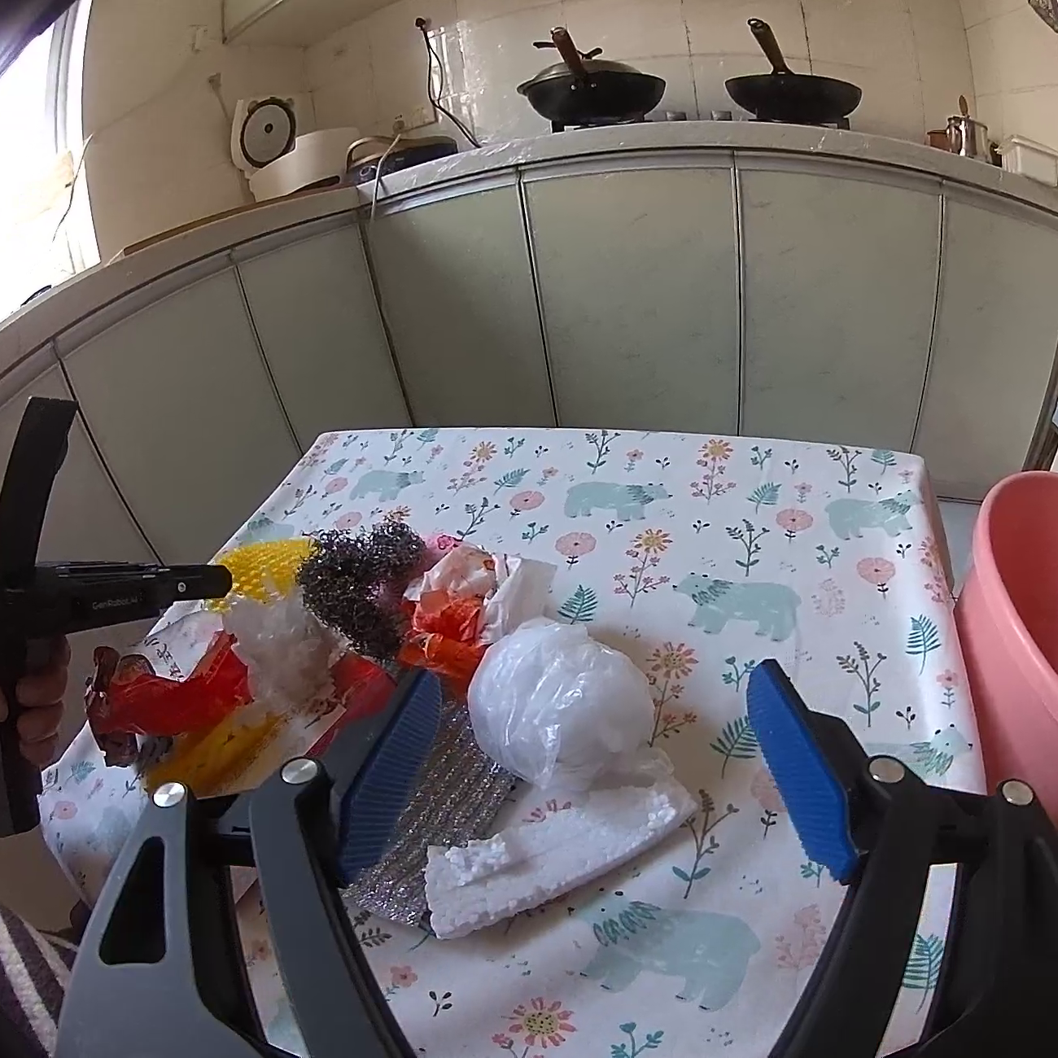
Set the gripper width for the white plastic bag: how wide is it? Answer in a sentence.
That'd be about 66 millimeters.
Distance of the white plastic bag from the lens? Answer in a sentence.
It's about 157 millimeters away.
